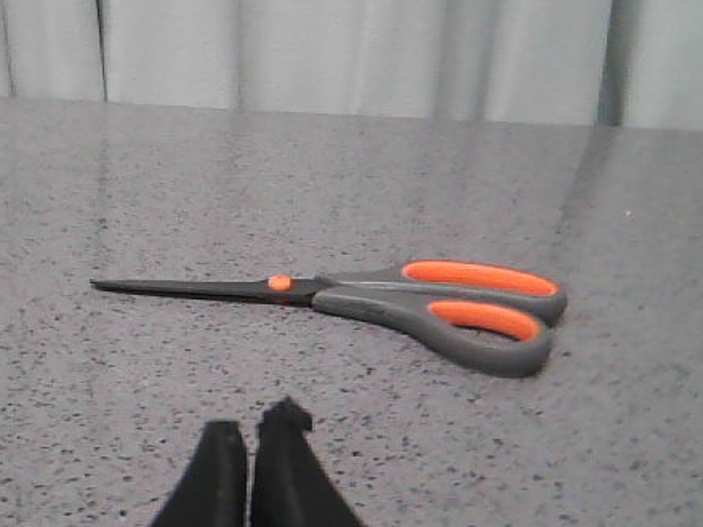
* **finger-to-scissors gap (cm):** 22.6
